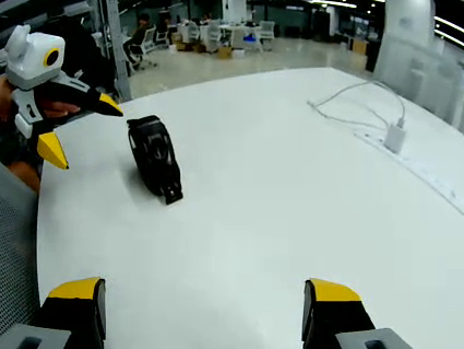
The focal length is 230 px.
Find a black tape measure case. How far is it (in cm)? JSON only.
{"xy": [150, 139], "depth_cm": 27.8}
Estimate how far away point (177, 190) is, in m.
0.292
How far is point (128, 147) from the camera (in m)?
0.405
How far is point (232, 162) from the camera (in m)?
0.335
